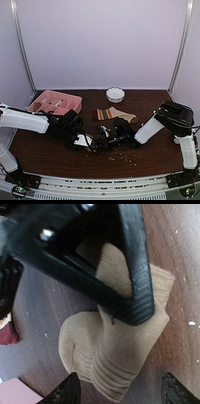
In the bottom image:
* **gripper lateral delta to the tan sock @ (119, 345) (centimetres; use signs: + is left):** 0.1
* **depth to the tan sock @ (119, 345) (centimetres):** 7.9
